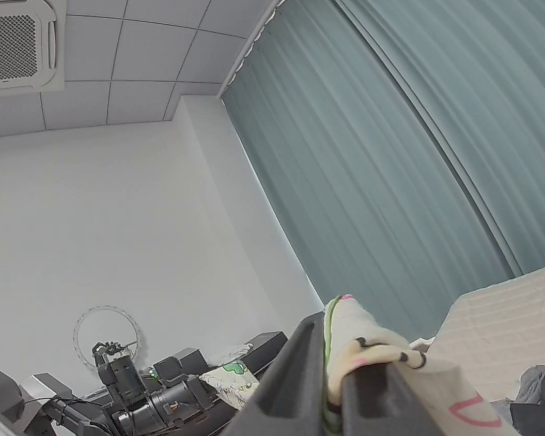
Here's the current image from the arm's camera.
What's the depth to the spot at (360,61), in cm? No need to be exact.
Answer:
147 centimeters
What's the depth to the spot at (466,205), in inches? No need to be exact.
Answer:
48 inches
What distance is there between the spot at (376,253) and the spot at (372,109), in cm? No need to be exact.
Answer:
100 centimeters
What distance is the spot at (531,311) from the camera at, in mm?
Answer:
666 millimeters
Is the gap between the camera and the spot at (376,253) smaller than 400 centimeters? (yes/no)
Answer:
yes
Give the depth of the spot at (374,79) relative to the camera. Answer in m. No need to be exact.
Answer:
1.43 meters
